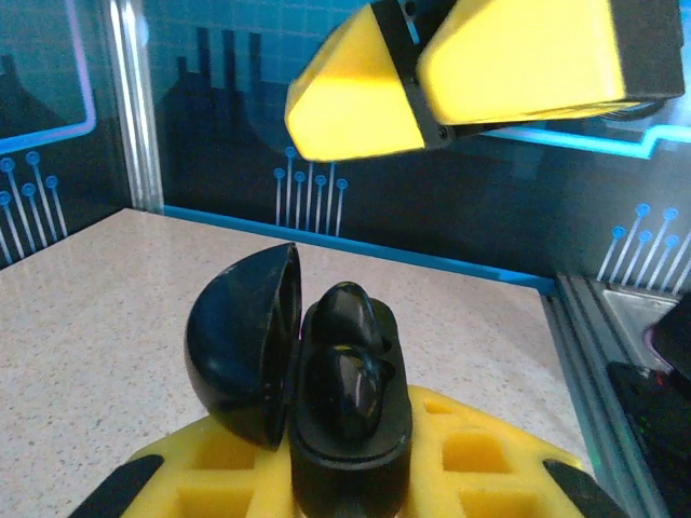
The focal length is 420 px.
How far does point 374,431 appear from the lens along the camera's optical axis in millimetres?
63

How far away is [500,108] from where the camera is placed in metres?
0.087

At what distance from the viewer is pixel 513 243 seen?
66.3cm

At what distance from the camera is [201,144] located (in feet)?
2.369

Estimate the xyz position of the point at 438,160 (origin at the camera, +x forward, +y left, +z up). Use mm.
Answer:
(638, -142, 149)

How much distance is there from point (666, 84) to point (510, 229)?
58.9 centimetres

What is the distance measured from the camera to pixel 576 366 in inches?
19.66

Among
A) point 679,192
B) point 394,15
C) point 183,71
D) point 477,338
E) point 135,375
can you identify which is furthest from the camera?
point 183,71

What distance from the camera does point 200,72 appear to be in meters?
0.668

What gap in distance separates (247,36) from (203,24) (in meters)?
0.073

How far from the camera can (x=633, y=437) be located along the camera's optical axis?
39.1 centimetres

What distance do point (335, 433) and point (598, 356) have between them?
0.536 metres

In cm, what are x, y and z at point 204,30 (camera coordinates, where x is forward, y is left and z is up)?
(63.7, 21.5, 34.8)

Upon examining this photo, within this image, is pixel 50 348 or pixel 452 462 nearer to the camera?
pixel 452 462

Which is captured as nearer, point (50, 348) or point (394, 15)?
point (394, 15)

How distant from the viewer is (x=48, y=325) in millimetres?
456

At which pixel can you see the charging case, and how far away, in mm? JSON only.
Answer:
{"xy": [348, 432], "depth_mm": 61}

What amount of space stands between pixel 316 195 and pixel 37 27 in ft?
1.425
